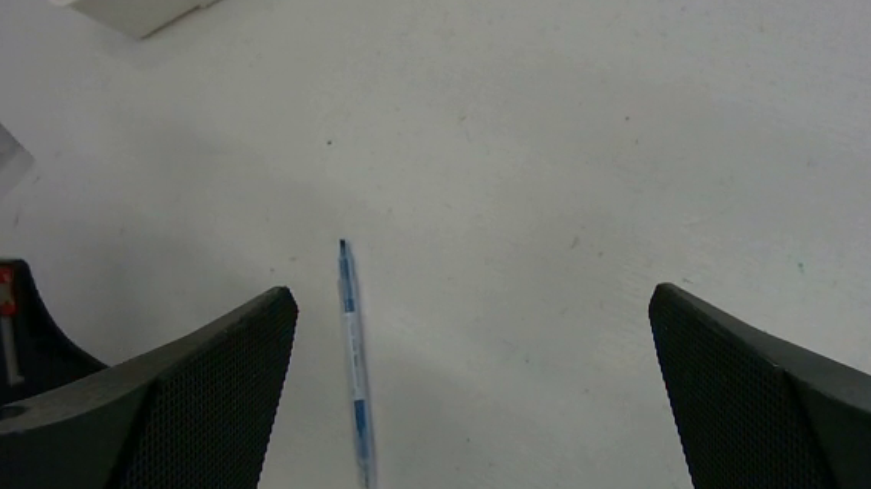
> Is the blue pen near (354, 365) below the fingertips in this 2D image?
yes
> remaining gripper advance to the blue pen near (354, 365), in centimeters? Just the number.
6.7
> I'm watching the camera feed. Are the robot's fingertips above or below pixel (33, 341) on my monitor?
above
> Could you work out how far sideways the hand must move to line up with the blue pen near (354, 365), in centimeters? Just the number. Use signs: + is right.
-6.7
